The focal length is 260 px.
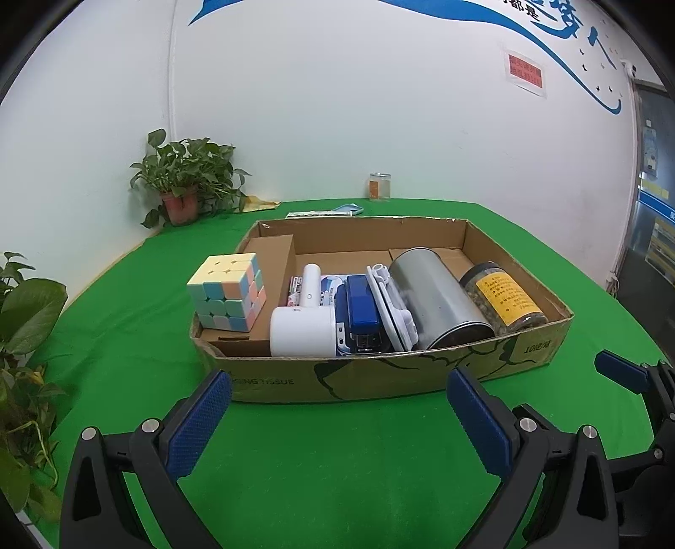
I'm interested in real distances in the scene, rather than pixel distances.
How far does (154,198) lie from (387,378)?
1.093m

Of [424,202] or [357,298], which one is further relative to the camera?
[424,202]

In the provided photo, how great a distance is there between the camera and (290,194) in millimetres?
1019

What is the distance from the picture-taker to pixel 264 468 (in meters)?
0.192

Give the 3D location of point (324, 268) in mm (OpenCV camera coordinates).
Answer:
(-25, -46, 494)

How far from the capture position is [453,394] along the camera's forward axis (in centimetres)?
10.5

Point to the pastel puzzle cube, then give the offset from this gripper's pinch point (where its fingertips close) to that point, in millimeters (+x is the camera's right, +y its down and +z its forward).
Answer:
[228,297], offset (-103, -30, 100)

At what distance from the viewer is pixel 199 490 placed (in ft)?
0.531

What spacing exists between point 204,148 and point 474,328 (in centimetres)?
99.6

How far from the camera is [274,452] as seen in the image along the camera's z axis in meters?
0.207

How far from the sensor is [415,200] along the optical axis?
3.387ft

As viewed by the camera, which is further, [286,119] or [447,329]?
[286,119]

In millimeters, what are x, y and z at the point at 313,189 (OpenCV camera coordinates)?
(-101, -428, 1012)

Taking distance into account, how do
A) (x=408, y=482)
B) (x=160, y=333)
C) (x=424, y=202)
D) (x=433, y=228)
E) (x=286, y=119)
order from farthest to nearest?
(x=424, y=202) > (x=286, y=119) > (x=433, y=228) > (x=160, y=333) > (x=408, y=482)

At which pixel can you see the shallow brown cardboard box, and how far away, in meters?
(379, 379), 0.236 meters

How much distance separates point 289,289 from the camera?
0.365 m

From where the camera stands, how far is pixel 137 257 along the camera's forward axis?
2.098 ft

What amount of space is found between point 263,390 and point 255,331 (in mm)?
61

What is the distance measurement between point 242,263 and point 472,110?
118.7 cm
